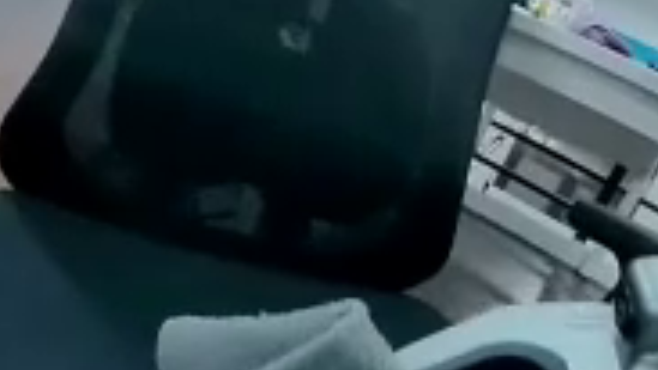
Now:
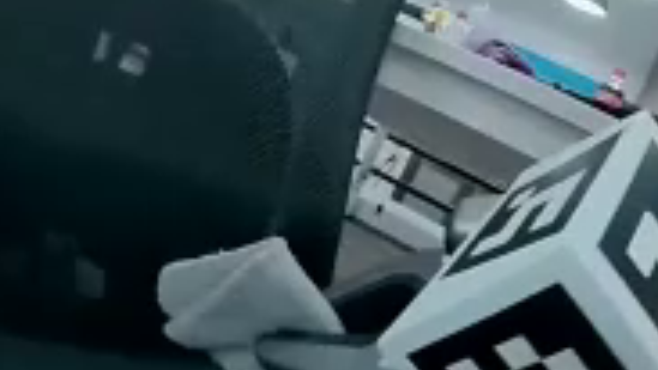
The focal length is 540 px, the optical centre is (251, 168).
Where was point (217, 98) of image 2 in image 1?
[369, 73]
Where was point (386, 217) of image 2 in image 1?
[489, 202]
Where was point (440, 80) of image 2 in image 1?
[549, 60]
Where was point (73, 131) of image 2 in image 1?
[259, 96]
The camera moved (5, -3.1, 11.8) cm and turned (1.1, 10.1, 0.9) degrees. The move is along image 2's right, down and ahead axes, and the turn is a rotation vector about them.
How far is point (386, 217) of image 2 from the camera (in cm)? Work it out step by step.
In image 1: (489, 202)
Lens distortion: too large to triangulate
Depth ≈ 242.2 cm
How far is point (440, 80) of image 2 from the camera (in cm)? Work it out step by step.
In image 1: (549, 60)
Lens distortion: too large to triangulate
Depth ≈ 57.1 cm
